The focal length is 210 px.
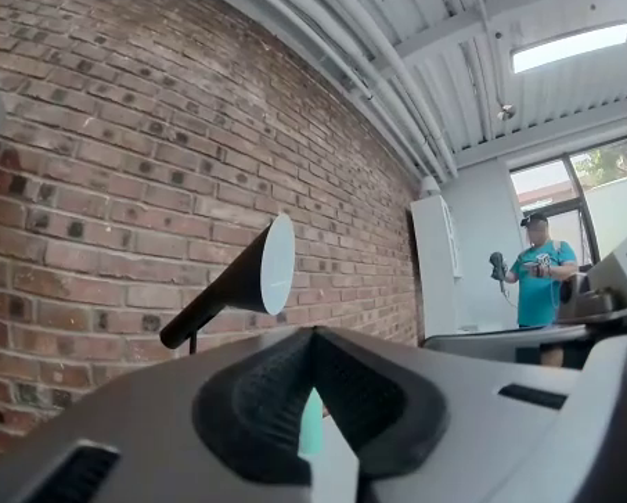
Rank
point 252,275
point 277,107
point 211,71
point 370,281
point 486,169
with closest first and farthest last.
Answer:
1. point 252,275
2. point 211,71
3. point 277,107
4. point 370,281
5. point 486,169

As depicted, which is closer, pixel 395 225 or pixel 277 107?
pixel 277 107

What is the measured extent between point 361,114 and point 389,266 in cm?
117.5

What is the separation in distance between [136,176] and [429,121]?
1953 mm

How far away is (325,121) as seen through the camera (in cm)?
99.1

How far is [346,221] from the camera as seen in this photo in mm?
988

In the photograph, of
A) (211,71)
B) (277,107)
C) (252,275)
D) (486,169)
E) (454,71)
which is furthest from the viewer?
(486,169)

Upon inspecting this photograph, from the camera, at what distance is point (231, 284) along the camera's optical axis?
28.3 cm

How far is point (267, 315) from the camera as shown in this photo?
1.975ft

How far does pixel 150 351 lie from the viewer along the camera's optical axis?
36.4 centimetres

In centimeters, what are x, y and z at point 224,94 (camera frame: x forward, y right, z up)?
(55.6, -30.1, 52.2)

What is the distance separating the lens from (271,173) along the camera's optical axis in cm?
68.0

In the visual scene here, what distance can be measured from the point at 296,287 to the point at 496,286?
257.1 cm

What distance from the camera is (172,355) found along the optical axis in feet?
1.305

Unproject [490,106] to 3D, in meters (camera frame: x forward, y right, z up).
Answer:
(1.499, 1.901, 1.486)

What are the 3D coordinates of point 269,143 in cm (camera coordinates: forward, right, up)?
(68.6, -16.2, 39.1)

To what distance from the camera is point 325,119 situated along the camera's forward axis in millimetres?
993

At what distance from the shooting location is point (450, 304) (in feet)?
4.544

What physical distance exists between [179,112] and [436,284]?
5.868ft

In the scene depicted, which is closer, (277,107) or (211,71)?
(211,71)

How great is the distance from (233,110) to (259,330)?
70.9 cm

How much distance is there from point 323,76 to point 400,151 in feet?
3.994

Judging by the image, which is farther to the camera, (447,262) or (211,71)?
(447,262)
